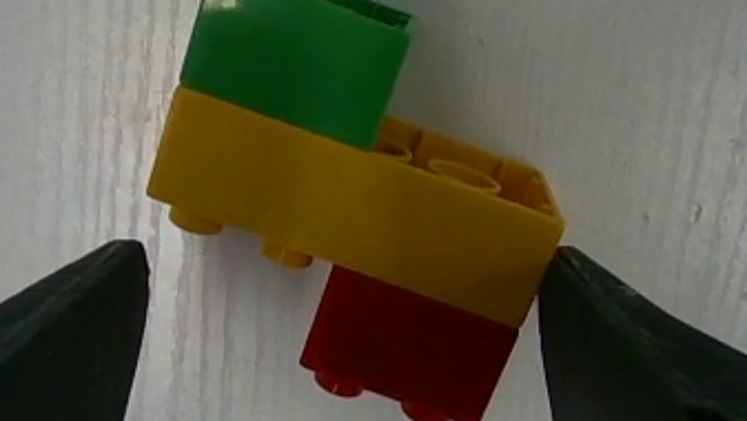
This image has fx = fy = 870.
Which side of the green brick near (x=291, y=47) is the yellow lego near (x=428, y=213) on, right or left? Right.
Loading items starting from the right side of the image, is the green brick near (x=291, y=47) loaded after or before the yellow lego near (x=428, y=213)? After.
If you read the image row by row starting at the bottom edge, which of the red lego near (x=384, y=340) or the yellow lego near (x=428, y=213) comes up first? The red lego.
